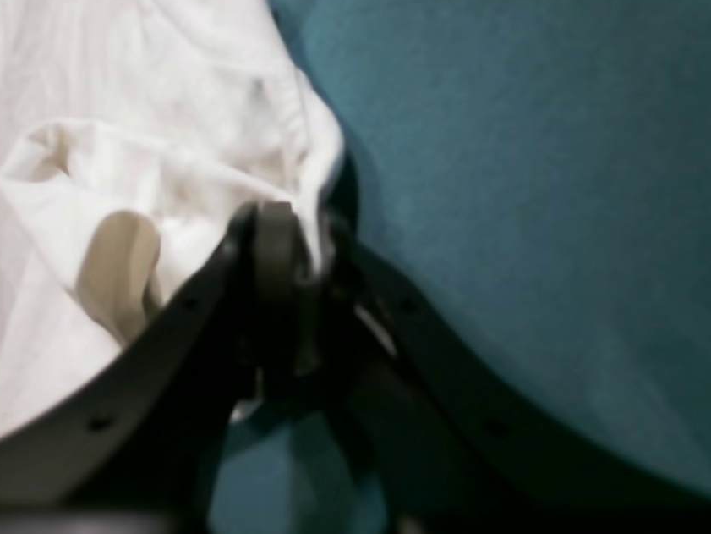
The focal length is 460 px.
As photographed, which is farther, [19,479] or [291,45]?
[291,45]

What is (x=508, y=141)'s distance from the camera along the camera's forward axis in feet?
0.339

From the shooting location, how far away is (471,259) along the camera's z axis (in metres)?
0.106

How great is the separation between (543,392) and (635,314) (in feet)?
0.071

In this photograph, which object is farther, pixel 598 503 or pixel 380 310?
pixel 380 310

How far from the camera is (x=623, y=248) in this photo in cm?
9.0

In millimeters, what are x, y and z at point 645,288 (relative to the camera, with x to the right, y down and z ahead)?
(50, 4, 87)

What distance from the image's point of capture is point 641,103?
0.090 meters

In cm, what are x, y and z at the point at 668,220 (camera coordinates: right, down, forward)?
(5.3, -0.8, 8.6)

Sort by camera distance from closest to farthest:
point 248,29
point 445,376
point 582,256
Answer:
point 445,376
point 582,256
point 248,29

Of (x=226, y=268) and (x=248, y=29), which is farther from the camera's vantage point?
(x=248, y=29)

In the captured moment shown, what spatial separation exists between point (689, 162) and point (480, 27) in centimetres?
5.2

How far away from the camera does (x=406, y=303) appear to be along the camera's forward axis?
8.4cm

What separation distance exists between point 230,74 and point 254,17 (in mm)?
21

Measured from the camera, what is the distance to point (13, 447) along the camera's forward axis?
49 mm

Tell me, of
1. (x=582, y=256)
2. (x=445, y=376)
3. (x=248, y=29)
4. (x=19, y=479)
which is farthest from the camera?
(x=248, y=29)

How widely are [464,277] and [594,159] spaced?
0.110ft

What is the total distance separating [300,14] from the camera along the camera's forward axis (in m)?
0.138

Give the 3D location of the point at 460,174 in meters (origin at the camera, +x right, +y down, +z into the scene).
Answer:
(0.023, -0.021, 0.109)

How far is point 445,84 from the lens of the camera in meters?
0.113

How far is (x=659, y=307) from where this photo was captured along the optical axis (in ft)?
0.282

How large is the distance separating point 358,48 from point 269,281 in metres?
0.076

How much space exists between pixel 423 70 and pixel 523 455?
9.3 cm
